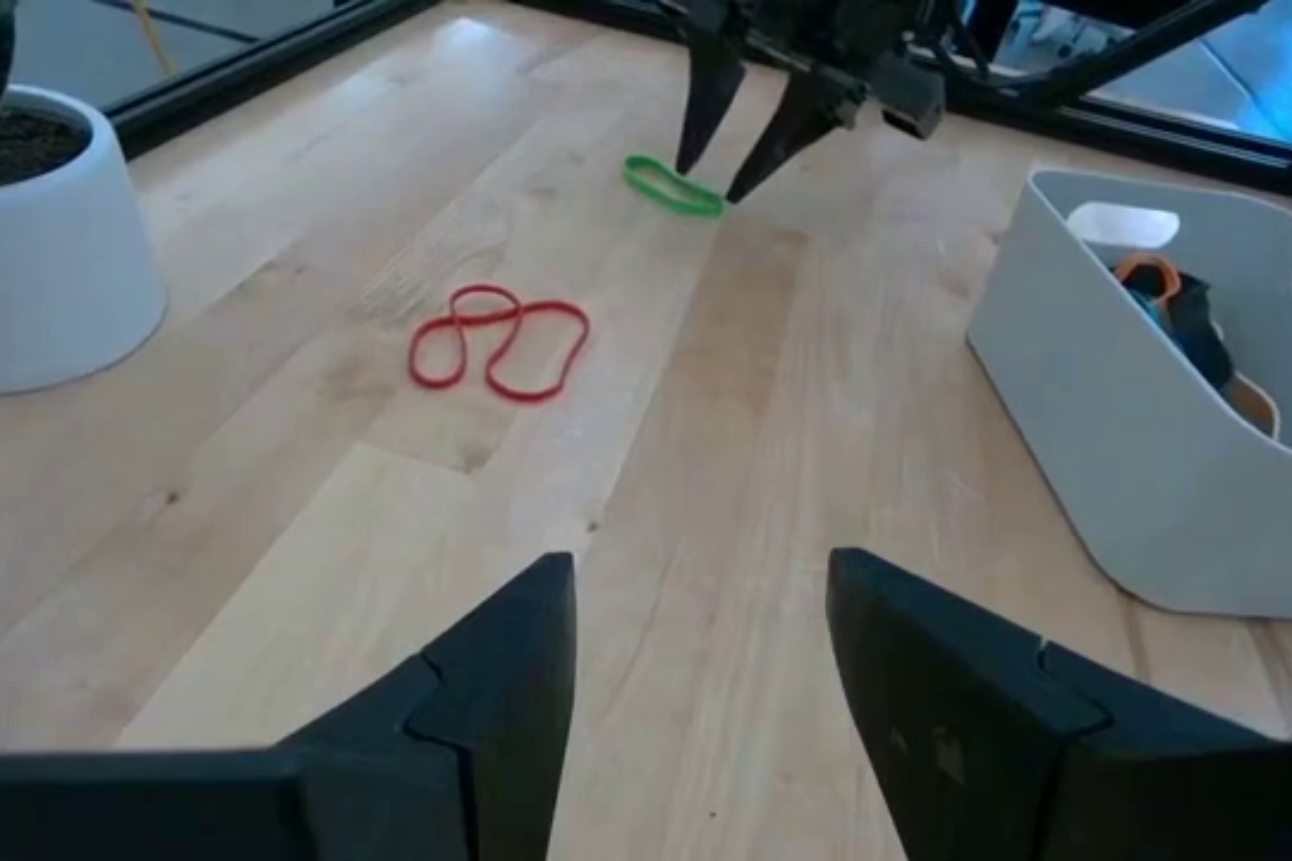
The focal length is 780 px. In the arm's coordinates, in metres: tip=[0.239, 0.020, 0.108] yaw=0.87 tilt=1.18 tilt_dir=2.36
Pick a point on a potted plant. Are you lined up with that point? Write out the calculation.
Potted plant: pixel (10, 297)
Where the gripper would land if lowered vertically: below the image
Gap right in the image ≈ -0.200 m
Gap up in the image ≈ 0.148 m
Image right, in the arm's axes = (cos(yaw), sin(yaw)) = (cos(0.87), sin(0.87)) = (0.645, 0.764)
Image up, in the arm's axes = (-sin(yaw), cos(yaw)) = (-0.764, 0.645)
Move = gap right × image right + gap up × image up = -0.200 × (0.645, 0.764) + 0.148 × (-0.764, 0.645) = (-0.242, -0.057) m
Target = tip + move = (0.239, 0.020) + (-0.242, -0.057) = (-0.003, -0.037) m
Distance to move = √((-0.242)² + (-0.057)²) = 0.249 m
Lined up (within 0.02 m)? 0.249 ≥ 0.02, so no
